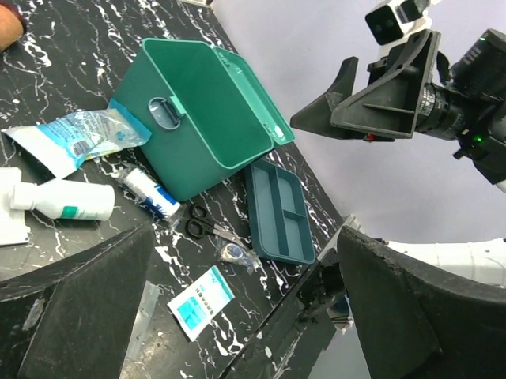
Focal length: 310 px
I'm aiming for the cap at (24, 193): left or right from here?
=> Left, no doubt.
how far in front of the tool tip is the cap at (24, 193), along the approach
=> I'd say 12.0 centimetres.
